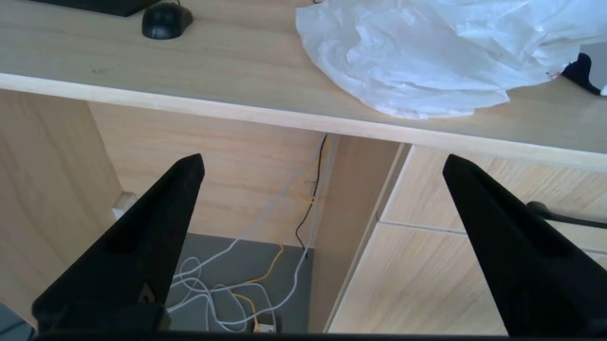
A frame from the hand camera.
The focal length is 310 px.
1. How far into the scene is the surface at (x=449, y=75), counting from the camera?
Roughly 28.1 centimetres
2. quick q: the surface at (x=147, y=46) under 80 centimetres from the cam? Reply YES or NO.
YES
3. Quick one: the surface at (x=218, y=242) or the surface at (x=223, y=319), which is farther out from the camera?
The surface at (x=218, y=242)
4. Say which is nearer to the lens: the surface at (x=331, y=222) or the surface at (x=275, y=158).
The surface at (x=331, y=222)
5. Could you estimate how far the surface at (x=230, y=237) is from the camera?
Roughly 124.5 centimetres
